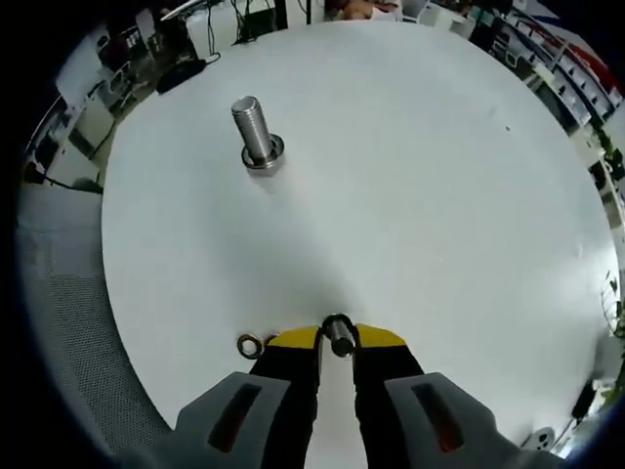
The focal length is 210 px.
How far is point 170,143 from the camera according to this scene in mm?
176

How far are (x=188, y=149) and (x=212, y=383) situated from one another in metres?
0.224

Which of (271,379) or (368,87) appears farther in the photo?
(368,87)

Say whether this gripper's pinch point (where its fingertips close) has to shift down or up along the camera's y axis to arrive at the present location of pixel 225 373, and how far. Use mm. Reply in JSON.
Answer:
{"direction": "down", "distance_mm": 47}

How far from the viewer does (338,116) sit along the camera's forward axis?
0.592ft

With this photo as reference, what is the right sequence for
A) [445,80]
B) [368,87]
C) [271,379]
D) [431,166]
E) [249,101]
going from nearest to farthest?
[271,379] < [249,101] < [431,166] < [368,87] < [445,80]

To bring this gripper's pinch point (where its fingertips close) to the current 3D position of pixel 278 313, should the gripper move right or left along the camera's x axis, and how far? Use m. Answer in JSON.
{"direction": "left", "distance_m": 0.044}

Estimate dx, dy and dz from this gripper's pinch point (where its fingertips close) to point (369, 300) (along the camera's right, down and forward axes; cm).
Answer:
(1.6, -1.2, 0.4)

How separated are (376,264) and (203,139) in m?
0.210

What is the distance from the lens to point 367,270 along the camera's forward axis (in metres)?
0.138

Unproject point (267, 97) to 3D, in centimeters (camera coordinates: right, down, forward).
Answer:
(-7.0, -15.9, 19.2)

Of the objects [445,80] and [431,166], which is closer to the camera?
[431,166]

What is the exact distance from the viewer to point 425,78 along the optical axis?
0.219m

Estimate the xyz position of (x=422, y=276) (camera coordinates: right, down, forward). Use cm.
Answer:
(6.8, 2.9, 13.7)

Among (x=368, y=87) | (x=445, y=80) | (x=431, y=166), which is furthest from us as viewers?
(x=445, y=80)

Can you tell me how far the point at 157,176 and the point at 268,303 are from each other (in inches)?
7.32

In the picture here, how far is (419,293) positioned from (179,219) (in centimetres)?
20.4

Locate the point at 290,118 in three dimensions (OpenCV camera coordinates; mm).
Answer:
(-37, -115, 179)

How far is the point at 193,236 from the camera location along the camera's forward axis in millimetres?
143

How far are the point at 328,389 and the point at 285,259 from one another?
3.83 inches

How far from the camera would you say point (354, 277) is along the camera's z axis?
137 mm

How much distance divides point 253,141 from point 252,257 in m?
0.082

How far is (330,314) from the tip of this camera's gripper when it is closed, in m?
0.011

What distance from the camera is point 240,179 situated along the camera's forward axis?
6.23 inches

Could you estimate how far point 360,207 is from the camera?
15.1 cm

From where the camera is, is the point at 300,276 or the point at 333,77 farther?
the point at 333,77

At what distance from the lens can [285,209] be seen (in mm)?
150
